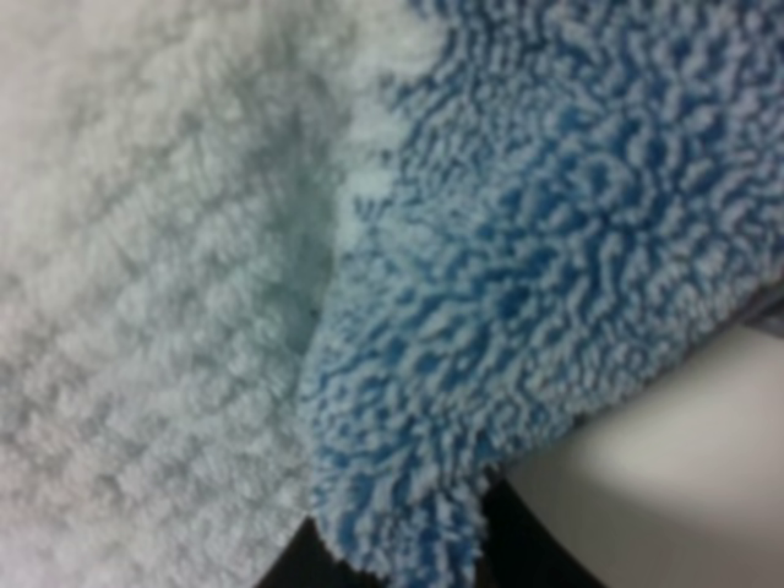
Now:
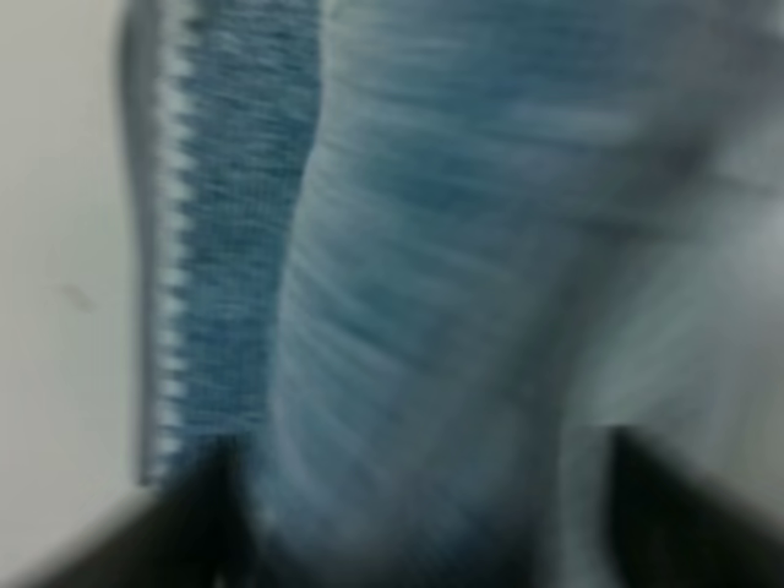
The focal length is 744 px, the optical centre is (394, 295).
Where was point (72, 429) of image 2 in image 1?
out of view
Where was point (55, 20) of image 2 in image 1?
out of view
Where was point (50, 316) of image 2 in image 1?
out of view
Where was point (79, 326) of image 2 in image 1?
out of view
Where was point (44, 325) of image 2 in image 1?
out of view
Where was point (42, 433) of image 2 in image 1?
out of view
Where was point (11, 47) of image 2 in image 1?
out of view
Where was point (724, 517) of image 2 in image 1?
on the gripper
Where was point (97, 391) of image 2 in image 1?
out of view
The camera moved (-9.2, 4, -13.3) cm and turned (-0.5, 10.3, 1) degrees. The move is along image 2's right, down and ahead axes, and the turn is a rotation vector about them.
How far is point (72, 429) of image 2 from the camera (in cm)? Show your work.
Same point in image 1: out of view, so can't triangulate
Depth ≈ 25.4 cm
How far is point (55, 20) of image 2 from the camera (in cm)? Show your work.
Same point in image 1: out of view, so can't triangulate
Depth ≈ 20.7 cm
